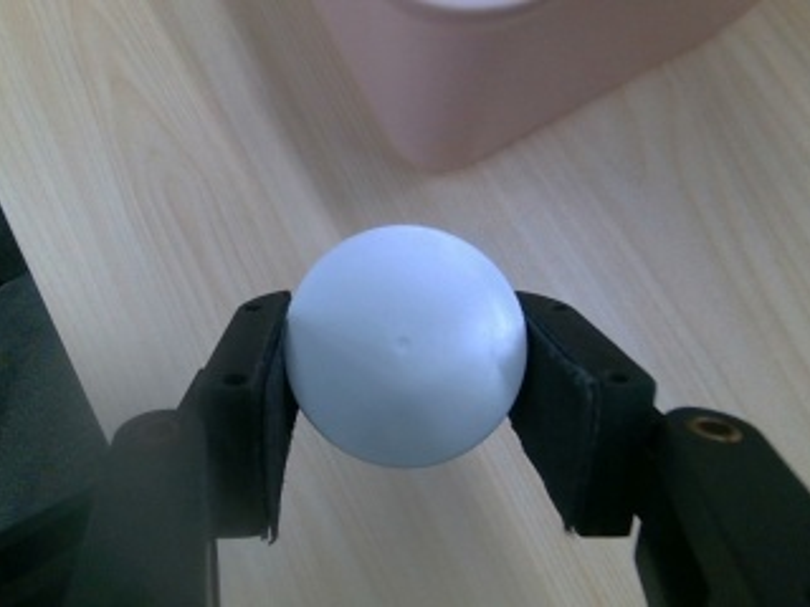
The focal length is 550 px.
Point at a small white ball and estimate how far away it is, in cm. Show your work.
Location: (406, 337)
Opposite edges: (405, 226), (405, 466)
Apparent span = 466 − 226 = 240 px
Actual span ≈ 4.0 cm
Distance = focal length × actual span / apparent span = 550 × 4.0 / 240 = 9.2 cm
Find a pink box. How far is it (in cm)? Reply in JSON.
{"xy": [472, 69], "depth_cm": 12.0}
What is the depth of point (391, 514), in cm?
21.7
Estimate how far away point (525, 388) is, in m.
0.09
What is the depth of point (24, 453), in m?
0.30
